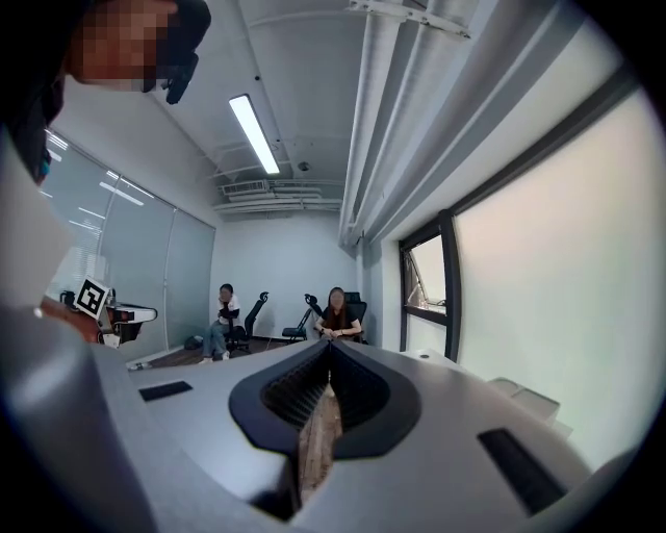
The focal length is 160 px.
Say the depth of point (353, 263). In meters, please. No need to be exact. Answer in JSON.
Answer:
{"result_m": 3.08}
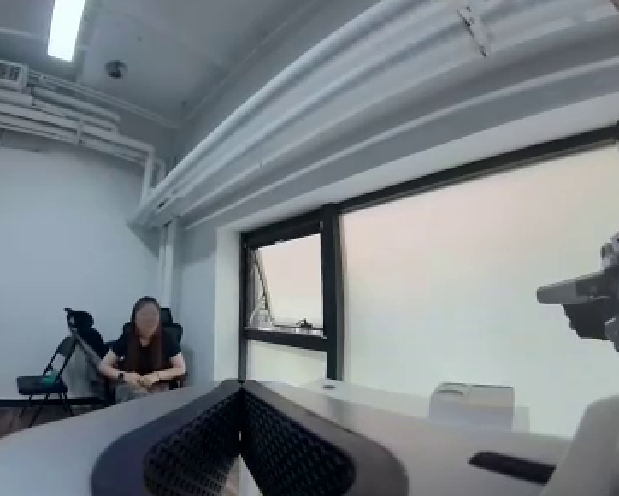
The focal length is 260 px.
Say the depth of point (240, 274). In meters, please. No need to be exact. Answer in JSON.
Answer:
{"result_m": 2.23}
